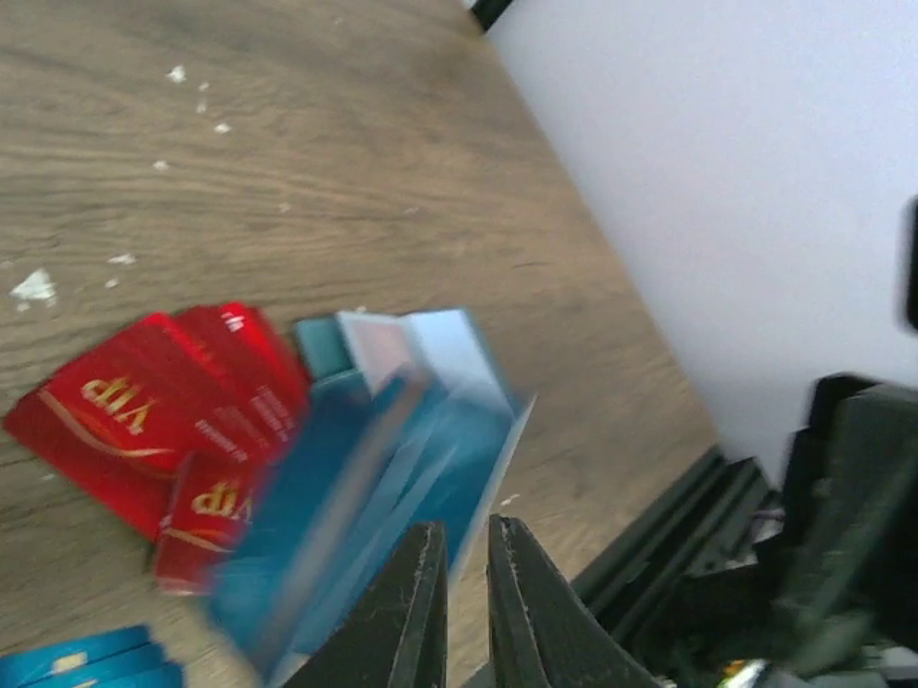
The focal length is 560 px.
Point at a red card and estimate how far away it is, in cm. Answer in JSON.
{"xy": [215, 490], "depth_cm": 24.6}
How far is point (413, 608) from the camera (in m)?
0.064
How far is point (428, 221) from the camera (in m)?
0.478
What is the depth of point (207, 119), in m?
0.367
